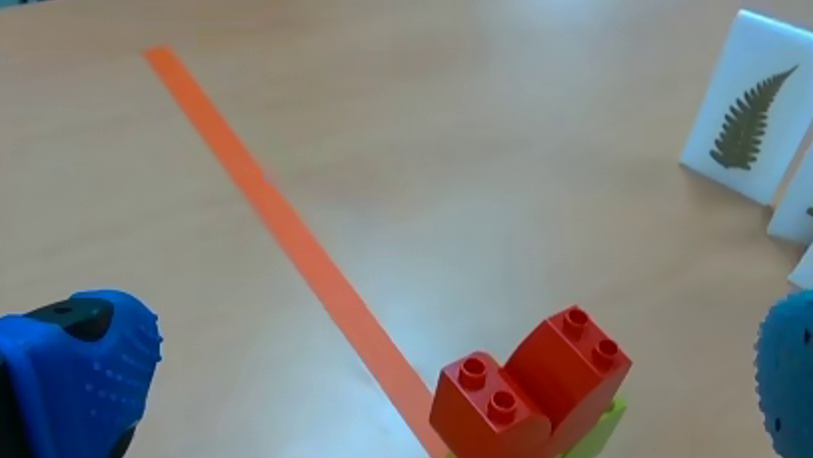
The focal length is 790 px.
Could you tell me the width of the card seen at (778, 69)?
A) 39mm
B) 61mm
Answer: B
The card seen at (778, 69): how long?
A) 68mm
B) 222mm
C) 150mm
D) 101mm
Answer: D
